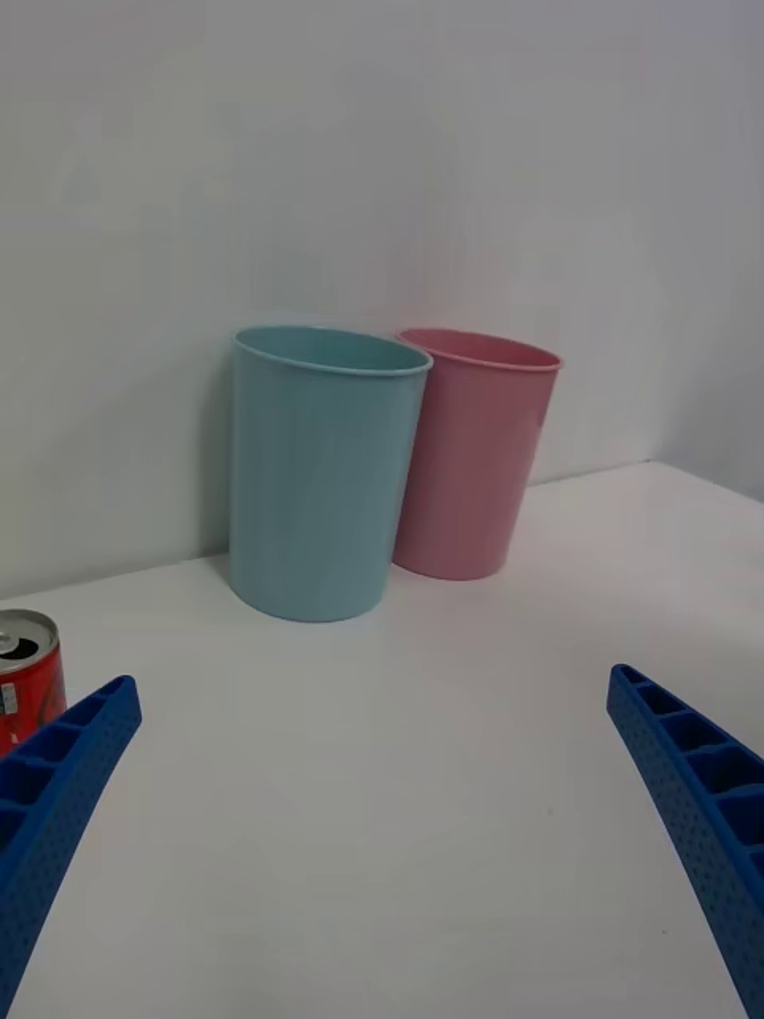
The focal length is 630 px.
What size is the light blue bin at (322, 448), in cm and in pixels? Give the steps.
Real span ≈ 26.6 cm
Edge pixels: (291, 619), (336, 331)
Span in pixels = √((336 − 291)² + (619 − 331)²) = 291 px
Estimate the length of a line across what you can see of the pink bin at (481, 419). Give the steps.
Real span ≈ 26.5 cm
Edge pixels: (474, 578), (481, 334)
Span in pixels = √((481 − 474)² + (578 − 334)²) = 244 px
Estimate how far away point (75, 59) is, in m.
0.402
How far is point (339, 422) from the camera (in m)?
0.458
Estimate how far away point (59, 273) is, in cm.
44.6
